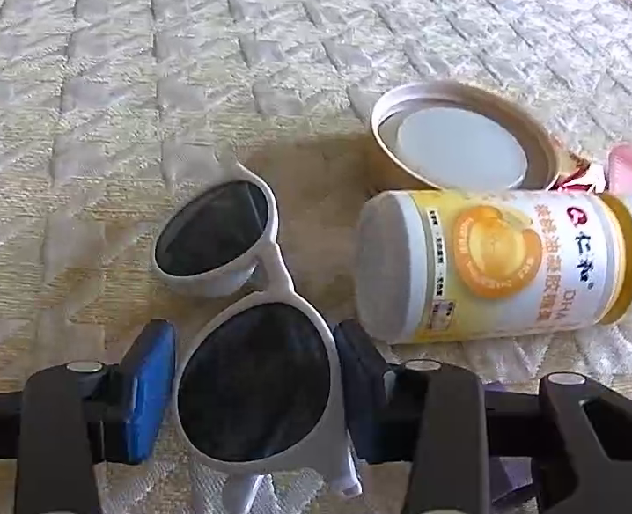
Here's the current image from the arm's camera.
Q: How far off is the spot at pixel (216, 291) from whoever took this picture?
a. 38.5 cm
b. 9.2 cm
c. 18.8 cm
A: c
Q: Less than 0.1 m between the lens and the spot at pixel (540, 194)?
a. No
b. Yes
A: a
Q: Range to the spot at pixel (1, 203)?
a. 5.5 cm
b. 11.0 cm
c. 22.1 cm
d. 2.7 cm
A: c
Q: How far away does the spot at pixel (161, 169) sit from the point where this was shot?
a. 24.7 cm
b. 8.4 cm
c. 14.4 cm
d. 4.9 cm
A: a
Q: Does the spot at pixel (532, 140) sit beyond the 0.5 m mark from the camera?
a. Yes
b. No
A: b
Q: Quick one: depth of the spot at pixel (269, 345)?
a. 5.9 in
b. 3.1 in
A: a
